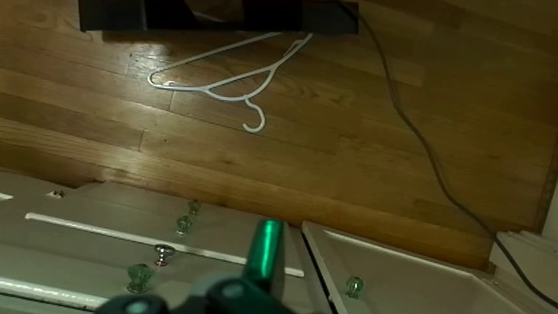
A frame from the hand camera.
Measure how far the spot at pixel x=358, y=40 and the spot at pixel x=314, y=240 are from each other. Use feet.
Around 1.8 ft.
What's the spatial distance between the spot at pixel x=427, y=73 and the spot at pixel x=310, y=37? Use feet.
They're about 1.1 ft apart.
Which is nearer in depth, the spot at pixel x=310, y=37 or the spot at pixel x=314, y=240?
The spot at pixel x=314, y=240, by the look of it.
